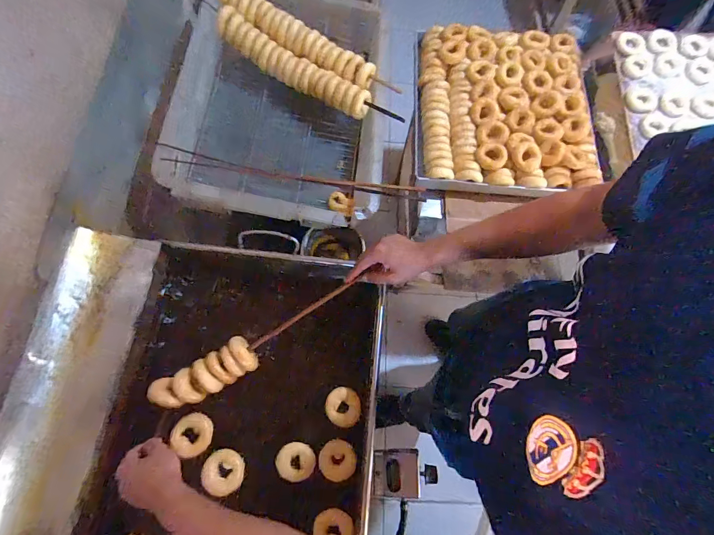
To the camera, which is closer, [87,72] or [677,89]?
[87,72]

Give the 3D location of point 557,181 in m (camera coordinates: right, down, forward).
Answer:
(0.496, -0.214, 0.921)

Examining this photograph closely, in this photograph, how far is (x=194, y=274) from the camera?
805 mm

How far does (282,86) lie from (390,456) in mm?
974

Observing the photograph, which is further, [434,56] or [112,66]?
[434,56]

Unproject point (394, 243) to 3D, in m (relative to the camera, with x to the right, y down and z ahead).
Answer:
(0.067, -0.043, 0.665)

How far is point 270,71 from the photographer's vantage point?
0.978m

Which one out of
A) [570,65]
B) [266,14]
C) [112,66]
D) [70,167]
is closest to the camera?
[70,167]

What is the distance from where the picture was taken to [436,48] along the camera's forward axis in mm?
1053

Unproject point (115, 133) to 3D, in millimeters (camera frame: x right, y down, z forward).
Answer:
(-497, -275, 764)

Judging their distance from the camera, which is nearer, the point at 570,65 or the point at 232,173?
the point at 232,173

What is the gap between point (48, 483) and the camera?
62.3 centimetres

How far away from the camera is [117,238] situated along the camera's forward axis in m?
0.742

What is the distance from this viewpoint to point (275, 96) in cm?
97.9

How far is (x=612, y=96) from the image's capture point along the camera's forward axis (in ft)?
3.190

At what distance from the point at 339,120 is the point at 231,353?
640 mm

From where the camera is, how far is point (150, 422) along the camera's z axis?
0.743 meters

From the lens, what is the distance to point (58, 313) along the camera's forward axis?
2.191ft

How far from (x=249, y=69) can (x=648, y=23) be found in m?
1.865

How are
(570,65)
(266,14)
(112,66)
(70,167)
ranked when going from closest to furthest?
(70,167)
(112,66)
(266,14)
(570,65)

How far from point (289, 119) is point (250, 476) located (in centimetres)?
84.4

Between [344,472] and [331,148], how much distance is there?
77.7 centimetres

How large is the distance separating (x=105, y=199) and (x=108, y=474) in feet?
1.724
